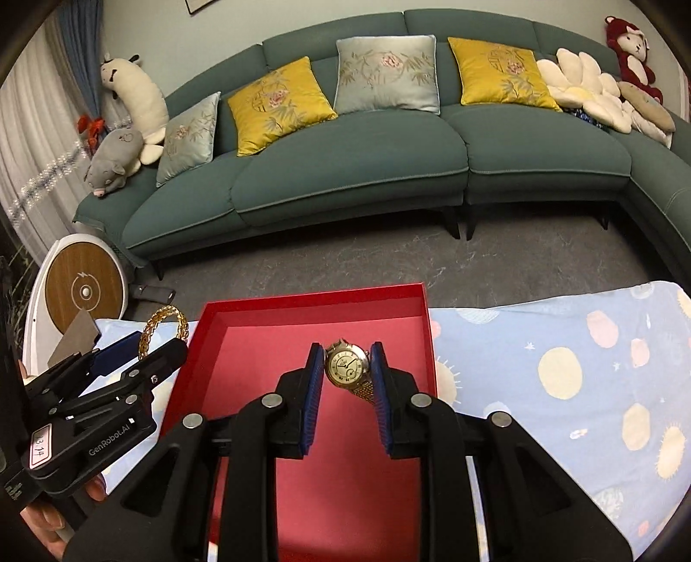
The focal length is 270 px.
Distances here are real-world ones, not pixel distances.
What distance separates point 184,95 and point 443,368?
173.9cm

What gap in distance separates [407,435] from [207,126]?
1331 mm

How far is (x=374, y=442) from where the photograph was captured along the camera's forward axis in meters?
0.186

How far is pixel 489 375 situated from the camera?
197 millimetres

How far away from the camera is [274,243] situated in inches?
43.71

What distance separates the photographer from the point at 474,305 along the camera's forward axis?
67.9 cm

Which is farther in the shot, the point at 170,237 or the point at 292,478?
the point at 170,237

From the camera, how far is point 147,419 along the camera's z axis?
0.285 feet

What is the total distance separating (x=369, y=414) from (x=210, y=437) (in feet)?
0.549

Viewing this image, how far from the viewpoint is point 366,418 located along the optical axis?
203mm

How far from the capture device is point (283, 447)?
64 millimetres

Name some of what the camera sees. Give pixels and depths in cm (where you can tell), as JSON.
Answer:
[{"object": "gold watch", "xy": [346, 368], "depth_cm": 11.9}, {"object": "table", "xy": [583, 368]}, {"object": "bracelet", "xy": [166, 322]}]

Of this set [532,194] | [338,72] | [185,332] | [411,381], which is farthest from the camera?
[338,72]

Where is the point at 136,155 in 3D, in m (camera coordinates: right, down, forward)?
(-1.074, -0.638, 0.931)

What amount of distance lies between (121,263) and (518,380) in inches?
59.49

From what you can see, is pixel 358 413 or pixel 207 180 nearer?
pixel 358 413

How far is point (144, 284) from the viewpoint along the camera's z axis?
119.3 cm

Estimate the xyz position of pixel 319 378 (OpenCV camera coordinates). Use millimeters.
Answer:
(-11, 39, 101)
